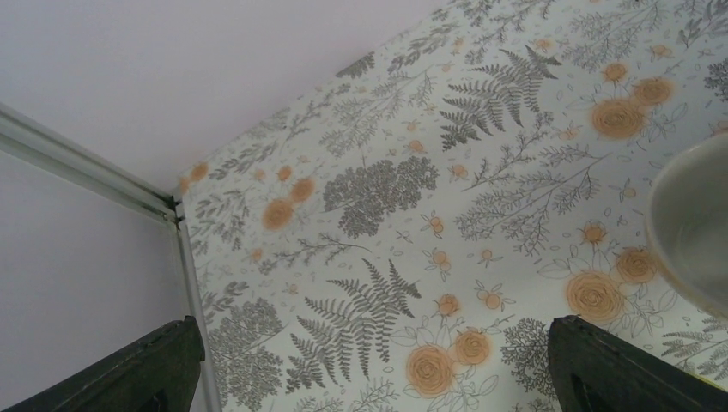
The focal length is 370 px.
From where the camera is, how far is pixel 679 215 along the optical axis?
232 mm

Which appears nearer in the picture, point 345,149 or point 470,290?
point 470,290

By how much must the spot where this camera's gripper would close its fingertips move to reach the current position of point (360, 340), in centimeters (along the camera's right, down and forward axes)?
(-0.7, 9.1, 24.9)

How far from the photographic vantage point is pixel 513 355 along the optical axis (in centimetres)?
29.7

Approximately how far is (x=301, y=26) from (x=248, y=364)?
0.38 meters

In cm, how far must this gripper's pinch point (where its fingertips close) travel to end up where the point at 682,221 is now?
25.4

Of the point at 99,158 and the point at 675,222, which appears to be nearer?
the point at 675,222

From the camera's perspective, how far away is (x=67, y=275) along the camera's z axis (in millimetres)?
359

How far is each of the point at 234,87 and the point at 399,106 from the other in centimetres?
20.5

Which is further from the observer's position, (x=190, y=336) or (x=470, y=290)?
(x=470, y=290)

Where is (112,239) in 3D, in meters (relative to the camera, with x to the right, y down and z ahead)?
(-0.298, 0.040, 0.432)

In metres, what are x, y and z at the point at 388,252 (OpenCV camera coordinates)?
(0.023, 0.047, 0.370)

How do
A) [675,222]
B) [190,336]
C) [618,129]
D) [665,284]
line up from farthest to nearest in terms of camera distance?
[618,129] > [665,284] > [675,222] > [190,336]

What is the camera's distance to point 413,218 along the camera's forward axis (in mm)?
376

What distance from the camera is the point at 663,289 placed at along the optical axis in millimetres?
281

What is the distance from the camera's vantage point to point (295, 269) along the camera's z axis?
15.65 inches

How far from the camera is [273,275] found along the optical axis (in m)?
0.40

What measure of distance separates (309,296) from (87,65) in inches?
12.79

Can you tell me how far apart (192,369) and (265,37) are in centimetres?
41.5

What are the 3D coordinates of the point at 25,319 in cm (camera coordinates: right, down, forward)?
(-28.2, 9.5, 30.5)

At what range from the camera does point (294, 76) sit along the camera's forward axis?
1.581 ft

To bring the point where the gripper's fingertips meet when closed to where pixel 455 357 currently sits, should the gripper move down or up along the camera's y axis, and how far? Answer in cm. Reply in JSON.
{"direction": "down", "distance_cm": 9.4}

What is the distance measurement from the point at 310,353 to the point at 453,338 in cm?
13.6

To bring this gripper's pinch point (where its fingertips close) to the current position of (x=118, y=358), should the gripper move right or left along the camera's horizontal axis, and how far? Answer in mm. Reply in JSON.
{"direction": "left", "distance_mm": 49}

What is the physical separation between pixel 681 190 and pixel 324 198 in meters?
0.31

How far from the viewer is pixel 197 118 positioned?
0.47 meters

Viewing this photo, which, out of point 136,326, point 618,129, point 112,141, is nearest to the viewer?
point 618,129
